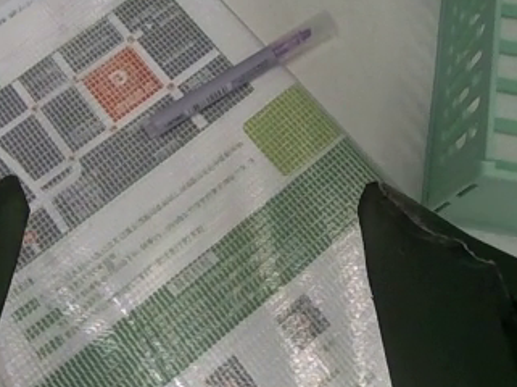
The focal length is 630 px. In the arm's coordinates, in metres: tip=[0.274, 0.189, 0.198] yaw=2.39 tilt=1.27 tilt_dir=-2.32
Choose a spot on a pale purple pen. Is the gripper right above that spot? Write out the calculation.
Pale purple pen: pixel (319, 29)
Where the gripper would land: (209, 288)
Offset right in the picture ≈ 0.062 m
Offset up in the picture ≈ 0.143 m
Picture right, in the arm's axes = (cos(yaw), sin(yaw)) = (cos(2.39), sin(2.39)) = (-0.731, 0.683)
Picture up, in the arm's axes = (-sin(yaw), cos(yaw)) = (-0.683, -0.731)
Move = offset right × picture right + offset up × picture up = 0.062 × (-0.731, 0.683) + 0.143 × (-0.683, -0.731) = (-0.143, -0.062) m
Target = tip + move = (0.274, 0.189) + (-0.143, -0.062) = (0.131, 0.127) m
Length of the move = √((-0.143)² + (-0.062)²) = 0.156 m
Lined up (within 0.02 m)? 0.156 ≥ 0.02, so no
